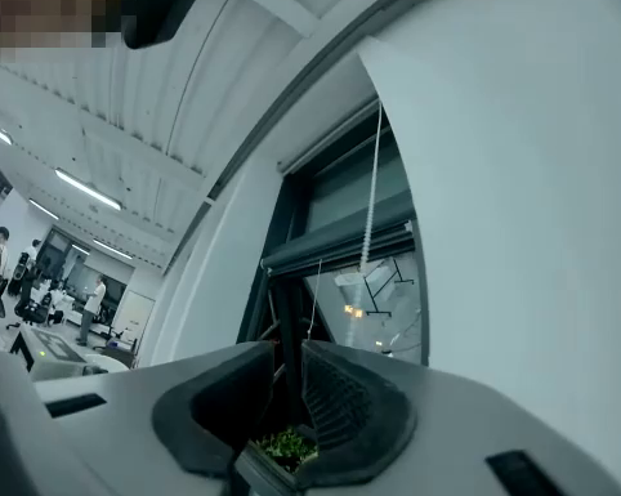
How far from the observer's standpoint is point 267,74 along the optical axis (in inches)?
38.18

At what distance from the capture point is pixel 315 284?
1.10 meters

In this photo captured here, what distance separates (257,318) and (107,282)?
710.7 cm

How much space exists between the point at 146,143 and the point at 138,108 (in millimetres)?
407

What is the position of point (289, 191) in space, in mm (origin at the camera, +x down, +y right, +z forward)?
(-371, -134, 1235)

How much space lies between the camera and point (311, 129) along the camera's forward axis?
101.2cm

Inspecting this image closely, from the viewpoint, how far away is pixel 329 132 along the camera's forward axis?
96.6 cm

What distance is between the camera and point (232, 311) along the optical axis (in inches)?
30.50

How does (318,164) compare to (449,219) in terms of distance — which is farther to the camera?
(318,164)

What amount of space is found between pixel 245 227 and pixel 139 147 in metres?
1.70

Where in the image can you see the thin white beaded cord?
(371,204)

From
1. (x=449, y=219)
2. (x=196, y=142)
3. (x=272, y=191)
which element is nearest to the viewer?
(x=449, y=219)

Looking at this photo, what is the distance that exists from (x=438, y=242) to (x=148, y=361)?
362.5cm

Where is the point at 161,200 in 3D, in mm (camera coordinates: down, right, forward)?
(-686, -2085, 2238)

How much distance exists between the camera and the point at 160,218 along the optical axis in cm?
265.6

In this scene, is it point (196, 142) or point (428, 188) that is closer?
point (428, 188)

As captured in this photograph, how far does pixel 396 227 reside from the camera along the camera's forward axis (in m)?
0.50

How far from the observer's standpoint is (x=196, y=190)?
1752 millimetres
